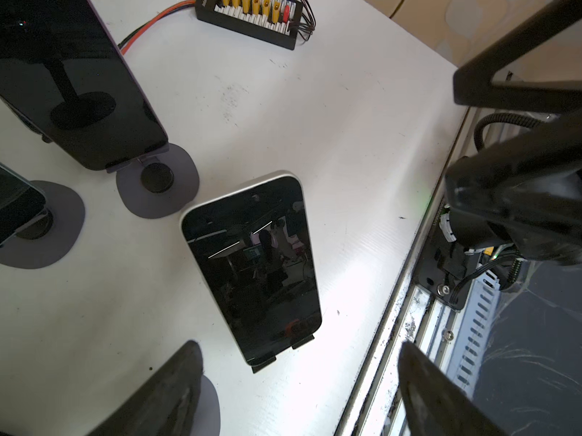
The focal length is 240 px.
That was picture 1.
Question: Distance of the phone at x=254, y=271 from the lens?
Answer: 15.9 cm

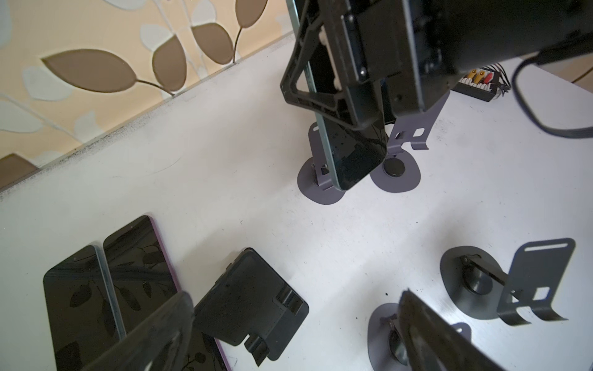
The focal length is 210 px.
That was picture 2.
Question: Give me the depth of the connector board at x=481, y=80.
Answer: 40.4 cm

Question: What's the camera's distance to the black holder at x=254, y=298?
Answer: 19.5 cm

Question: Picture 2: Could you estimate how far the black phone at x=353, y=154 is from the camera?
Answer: 18.6 cm

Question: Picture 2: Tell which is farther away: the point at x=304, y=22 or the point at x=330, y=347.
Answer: the point at x=330, y=347

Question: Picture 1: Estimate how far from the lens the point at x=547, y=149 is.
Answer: 6.9 cm

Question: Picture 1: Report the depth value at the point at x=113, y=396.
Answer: 23.1 cm

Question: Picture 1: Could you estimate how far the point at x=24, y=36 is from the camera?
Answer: 13.6 cm

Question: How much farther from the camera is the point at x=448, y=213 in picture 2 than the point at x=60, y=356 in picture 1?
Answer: 7.6 cm

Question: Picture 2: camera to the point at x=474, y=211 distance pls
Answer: 30.9 cm

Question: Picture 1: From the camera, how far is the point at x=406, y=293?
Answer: 29.6 cm

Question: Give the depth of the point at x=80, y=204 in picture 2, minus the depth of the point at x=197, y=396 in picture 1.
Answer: 24.6 cm

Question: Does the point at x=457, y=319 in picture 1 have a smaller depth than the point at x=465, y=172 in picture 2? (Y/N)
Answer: Y

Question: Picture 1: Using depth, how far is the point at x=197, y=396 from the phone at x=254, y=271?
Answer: 7.3 cm

